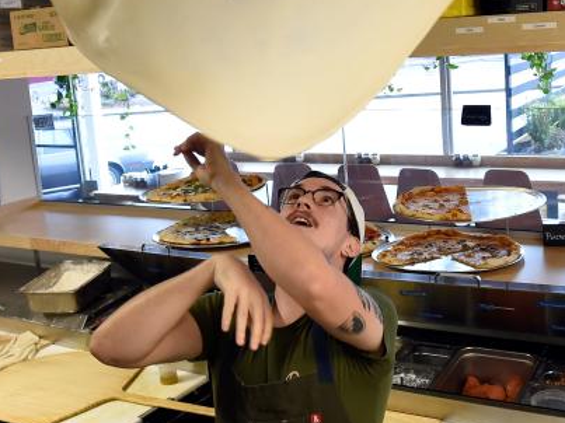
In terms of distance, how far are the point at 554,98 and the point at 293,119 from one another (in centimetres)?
227

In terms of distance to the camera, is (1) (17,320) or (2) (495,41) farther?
(1) (17,320)

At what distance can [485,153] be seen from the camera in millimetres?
2822

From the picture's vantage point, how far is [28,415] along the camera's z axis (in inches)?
115

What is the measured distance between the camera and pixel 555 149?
2703 mm

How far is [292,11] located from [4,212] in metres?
4.11

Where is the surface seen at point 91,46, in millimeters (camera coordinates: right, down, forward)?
(-146, -128, 677)

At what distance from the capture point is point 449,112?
2885mm

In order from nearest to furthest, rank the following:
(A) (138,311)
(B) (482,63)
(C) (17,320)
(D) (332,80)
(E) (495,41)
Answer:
(D) (332,80) < (A) (138,311) < (E) (495,41) < (B) (482,63) < (C) (17,320)

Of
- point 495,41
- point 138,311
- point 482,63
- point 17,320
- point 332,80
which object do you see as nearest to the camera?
point 332,80

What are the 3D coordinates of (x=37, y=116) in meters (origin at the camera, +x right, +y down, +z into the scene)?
(-1.27, -0.50, 4.59)

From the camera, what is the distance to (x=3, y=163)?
4730 millimetres

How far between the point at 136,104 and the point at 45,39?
403mm

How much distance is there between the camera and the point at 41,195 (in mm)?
4695

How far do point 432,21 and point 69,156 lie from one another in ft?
12.6

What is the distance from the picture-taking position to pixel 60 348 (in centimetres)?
358

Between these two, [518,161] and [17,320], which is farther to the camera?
[17,320]

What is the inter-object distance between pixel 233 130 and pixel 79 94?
144 inches

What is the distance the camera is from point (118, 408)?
9.60 feet

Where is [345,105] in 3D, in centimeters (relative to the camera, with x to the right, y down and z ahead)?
(5, -8, 64)

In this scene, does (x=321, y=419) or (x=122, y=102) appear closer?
(x=321, y=419)

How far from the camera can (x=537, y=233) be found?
288 cm

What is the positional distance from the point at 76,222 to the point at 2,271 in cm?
53
